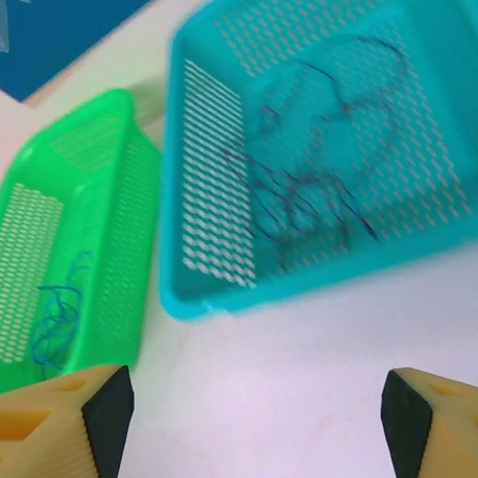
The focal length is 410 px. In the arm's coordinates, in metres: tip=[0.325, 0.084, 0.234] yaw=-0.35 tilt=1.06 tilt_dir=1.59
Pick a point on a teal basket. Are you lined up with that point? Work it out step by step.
Teal basket: pixel (356, 130)
Spot straight below the gripper: (442, 431)
Error right in the picture ≈ -0.025 m
Error up in the picture ≈ 0.260 m
Picture right, in the arm's axes = (cos(yaw), sin(yaw)) = (cos(-0.35), sin(-0.35)) = (0.939, -0.343)
Picture up, in the arm's axes = (-sin(yaw), cos(yaw)) = (0.343, 0.939)
Move = error right × picture right + error up × picture up = -0.025 × (0.939, -0.343) + 0.260 × (0.343, 0.939) = (0.066, 0.253) m
Target = tip + move = (0.325, 0.084) + (0.066, 0.253) = (0.391, 0.337) m
Distance to move = √(0.066² + 0.253²) = 0.261 m
Lined up (within 0.02 m)? 0.261 ≥ 0.02, so no
